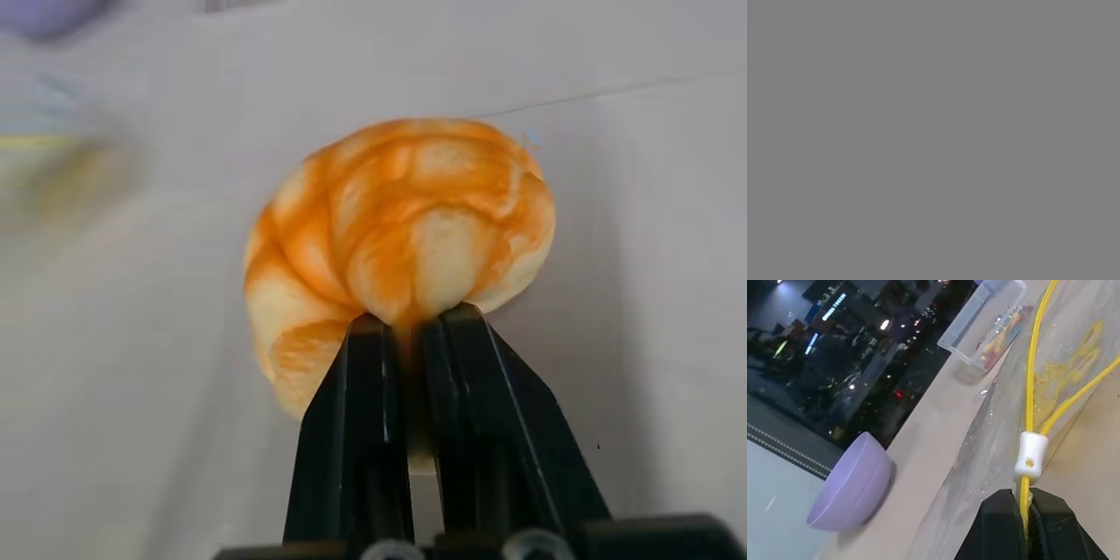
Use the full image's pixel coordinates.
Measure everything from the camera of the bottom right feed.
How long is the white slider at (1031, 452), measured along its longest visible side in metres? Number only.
0.011

